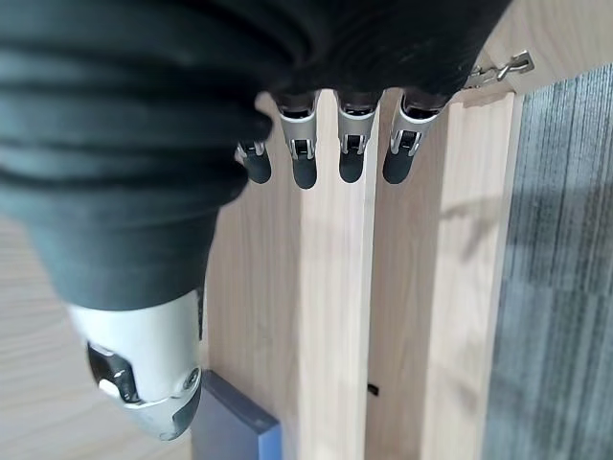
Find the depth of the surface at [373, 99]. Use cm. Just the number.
11.8
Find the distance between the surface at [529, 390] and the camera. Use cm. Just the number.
58.1
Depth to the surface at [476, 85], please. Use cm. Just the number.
47.0
